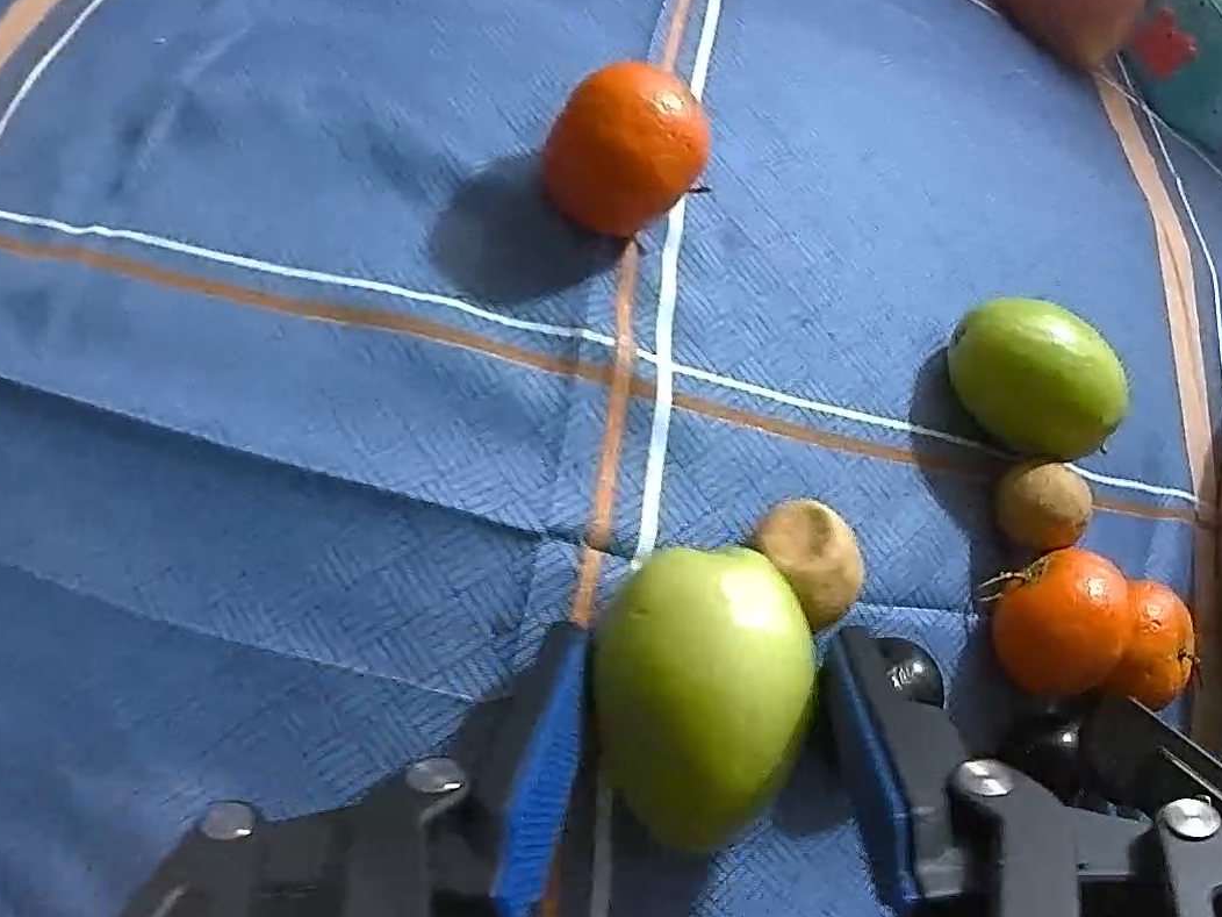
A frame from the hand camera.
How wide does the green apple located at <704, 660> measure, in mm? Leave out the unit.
35

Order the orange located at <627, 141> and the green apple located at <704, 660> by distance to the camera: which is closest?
green apple

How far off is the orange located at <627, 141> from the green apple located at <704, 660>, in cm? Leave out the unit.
9.8

